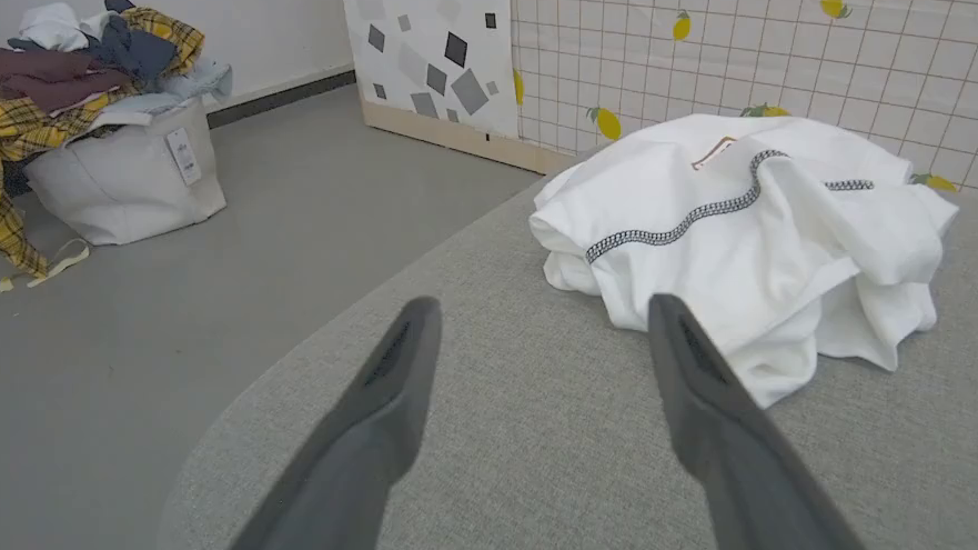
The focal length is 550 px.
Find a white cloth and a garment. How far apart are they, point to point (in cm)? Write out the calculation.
White cloth: pixel (49, 23), depth ≈ 99.5 cm
Garment: pixel (49, 76), depth ≈ 96.8 cm
Gap in the image plane ≈ 11.4 cm
Depth gap = 99.5 - 96.8 = 2.7 cm
Total distance = √(gap in the image plane² + depth gap²) = √(11.4² + 2.7²) = 11.7 cm
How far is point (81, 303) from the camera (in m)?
1.057
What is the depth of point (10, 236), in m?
1.069
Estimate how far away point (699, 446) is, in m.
0.093
